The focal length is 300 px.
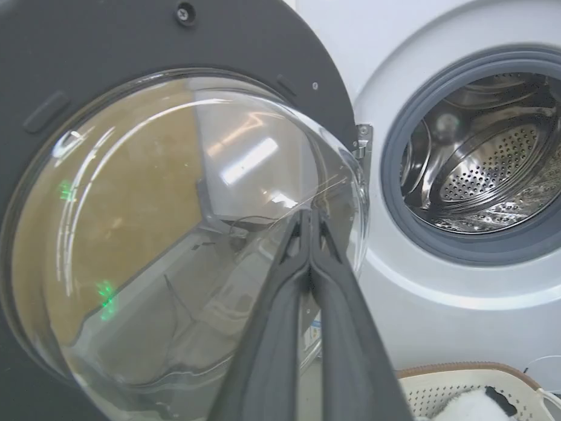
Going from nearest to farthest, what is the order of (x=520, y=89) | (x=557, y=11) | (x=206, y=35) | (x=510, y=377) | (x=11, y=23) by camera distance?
(x=11, y=23)
(x=206, y=35)
(x=557, y=11)
(x=510, y=377)
(x=520, y=89)

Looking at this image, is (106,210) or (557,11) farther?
(557,11)

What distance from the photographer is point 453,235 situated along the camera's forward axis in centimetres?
48.4

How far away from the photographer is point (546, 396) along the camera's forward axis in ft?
1.337

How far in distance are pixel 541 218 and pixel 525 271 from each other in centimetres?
9.5

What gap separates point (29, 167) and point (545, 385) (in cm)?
83.8

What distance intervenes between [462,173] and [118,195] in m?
0.809

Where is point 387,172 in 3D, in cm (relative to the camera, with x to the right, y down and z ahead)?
(16.7, -5.9, 44.8)

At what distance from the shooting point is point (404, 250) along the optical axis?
1.635 ft

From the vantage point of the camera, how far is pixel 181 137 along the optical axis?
0.699 feet

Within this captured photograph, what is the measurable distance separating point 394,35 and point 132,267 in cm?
38.7

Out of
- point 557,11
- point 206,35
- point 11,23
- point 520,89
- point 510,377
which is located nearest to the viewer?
point 11,23

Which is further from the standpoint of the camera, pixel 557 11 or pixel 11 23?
pixel 557 11

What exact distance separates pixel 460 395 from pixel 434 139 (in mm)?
582

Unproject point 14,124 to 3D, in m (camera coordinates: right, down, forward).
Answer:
(-0.157, -0.051, 0.184)

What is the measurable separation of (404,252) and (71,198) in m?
0.469

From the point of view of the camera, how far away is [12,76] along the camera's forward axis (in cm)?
17.8

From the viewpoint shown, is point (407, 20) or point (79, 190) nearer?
point (79, 190)

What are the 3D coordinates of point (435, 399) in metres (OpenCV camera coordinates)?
(0.277, 0.342, 0.500)

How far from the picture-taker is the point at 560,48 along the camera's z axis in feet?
1.010

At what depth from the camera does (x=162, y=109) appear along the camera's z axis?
0.209 metres

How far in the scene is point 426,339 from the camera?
548mm

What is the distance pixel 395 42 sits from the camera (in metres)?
0.357
